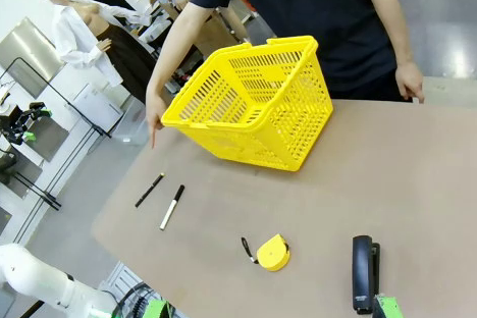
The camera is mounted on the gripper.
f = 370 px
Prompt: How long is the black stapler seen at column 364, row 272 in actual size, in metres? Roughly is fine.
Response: 0.12m.

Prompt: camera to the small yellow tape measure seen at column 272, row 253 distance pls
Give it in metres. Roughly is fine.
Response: 0.67m.

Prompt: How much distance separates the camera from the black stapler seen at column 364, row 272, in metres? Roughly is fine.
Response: 0.53m.

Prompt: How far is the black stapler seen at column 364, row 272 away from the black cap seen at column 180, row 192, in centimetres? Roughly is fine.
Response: 60cm.

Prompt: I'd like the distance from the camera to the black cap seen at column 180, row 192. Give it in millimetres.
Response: 977mm.

